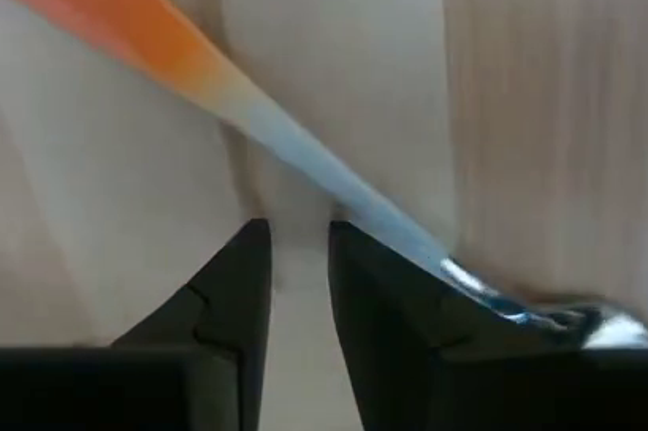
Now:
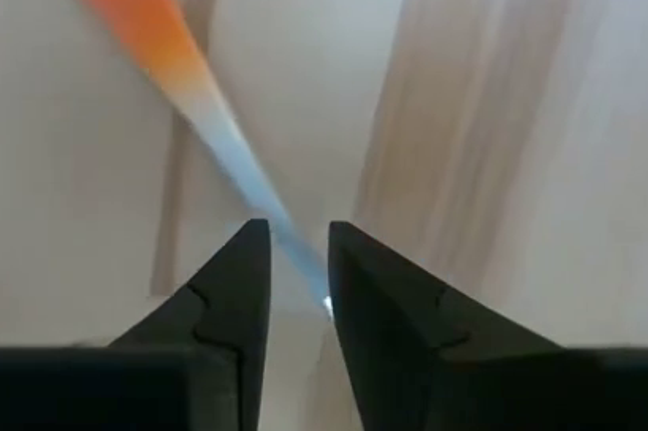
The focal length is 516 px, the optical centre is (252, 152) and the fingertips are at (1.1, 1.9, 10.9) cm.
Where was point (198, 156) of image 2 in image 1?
[260, 151]
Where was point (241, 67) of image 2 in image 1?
[276, 55]
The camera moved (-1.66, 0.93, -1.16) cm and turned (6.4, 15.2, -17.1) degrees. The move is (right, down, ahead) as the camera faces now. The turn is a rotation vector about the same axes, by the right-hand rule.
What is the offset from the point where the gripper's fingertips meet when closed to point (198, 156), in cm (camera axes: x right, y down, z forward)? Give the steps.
In image 1: (260, 151)
Lens distortion: small
Corrected for the turn = (260, 151) rotated by (-6.4, -15.2, 17.1) degrees = (113, 191)
Shift in x = 113 - 198 = -85 px
Pixels from centre = 113 - 252 = -139 px
Depth = (focal length · move right - pixels from centre · move ahead) / shift = (516 · (-1.66) - (-139) · (-1.16)) / (-85) = (-856.56 - 161.24) / (-85) = -1017.8 / (-85) = 12.0 cm
Right of the camera = (x - centre x) · depth / focal length = (198 - 252) · 12.0 / 516 = -1.3 cm
Down from the camera = (y - centre y) · depth / focal length = (156 - 152) · 12.0 / 516 = 0.1 cm
Offset = (right, down, depth) - fingertips = (-1.3, 0.1, 12.0) - (1.1, 1.9, 10.9) = (-2.4, -1.8, 1.1) cm
Is that point where the fingertips would close? no
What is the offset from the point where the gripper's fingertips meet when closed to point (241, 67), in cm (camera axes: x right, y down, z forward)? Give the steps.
In image 1: (276, 55)
Lens distortion: small
Corrected for the turn = (276, 55) rotated by (-6.4, -15.2, 17.1) degrees = (159, 103)
Shift in x = 159 - 241 = -82 px
Pixels from centre = 159 - 252 = -93 px
Depth = (focal length · move right - pixels from centre · move ahead) / shift = (516 · (-1.66) - (-93) · (-1.16)) / (-82) = (-856.56 - 107.88) / (-82) = -964.44 / (-82) = 11.8 cm
Right of the camera = (x - centre x) · depth / focal length = (241 - 252) · 11.8 / 516 = -0.3 cm
Down from the camera = (y - centre y) · depth / focal length = (67 - 152) · 11.8 / 516 = -1.9 cm
Offset = (right, down, depth) - fingertips = (-0.3, -1.9, 11.8) - (1.1, 1.9, 10.9) = (-1.4, -3.8, 0.9) cm
Is that point where the fingertips would close? no
